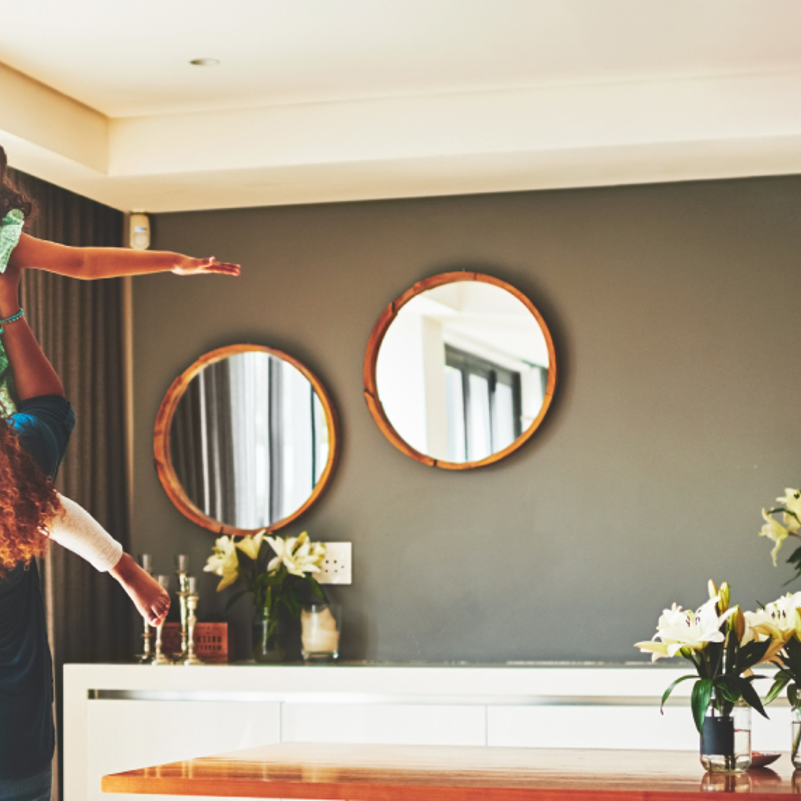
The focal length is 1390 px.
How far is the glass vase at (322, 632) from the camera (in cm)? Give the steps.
Edge pixels: (319, 602), (320, 662)
Actual size ~ 17.3 cm
Size in pixels = sqrt((320 - 319)**2 + (662 - 602)**2) = 60 px
Depth = focal length * actual size / size in pixels = 1390 * 17.3 / 60 = 400.8 cm
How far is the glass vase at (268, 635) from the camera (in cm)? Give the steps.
Edge pixels: (267, 607), (269, 663)
Actual size ~ 16.3 cm
Size in pixels = sqrt((269 - 267)**2 + (663 - 607)**2) = 56 px
Depth = focal length * actual size / size in pixels = 1390 * 16.3 / 56 = 404.6 cm
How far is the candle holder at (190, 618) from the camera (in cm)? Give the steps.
Edge pixels: (185, 572), (191, 665)
Actual size ~ 26.4 cm
Size in pixels = sqrt((191 - 185)**2 + (665 - 572)**2) = 93 px
Depth = focal length * actual size / size in pixels = 1390 * 26.4 / 93 = 394.6 cm
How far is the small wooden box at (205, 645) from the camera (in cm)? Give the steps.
Edge pixels: (161, 641), (229, 641)
Actual size ~ 19.8 cm
Size in pixels = 229 - 161 = 68 px
Depth = focal length * actual size / size in pixels = 1390 * 19.8 / 68 = 404.7 cm
